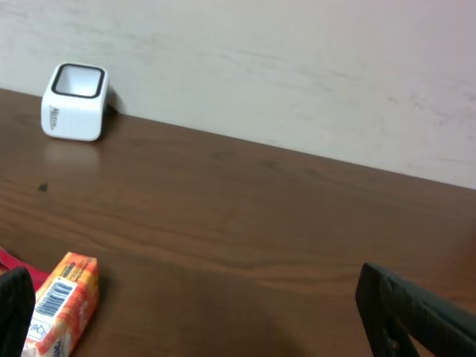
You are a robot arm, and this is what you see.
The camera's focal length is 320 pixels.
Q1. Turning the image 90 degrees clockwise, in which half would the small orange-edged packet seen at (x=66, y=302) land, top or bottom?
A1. Top

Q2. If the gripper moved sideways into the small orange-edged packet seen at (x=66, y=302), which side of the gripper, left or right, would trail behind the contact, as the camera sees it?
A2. Right

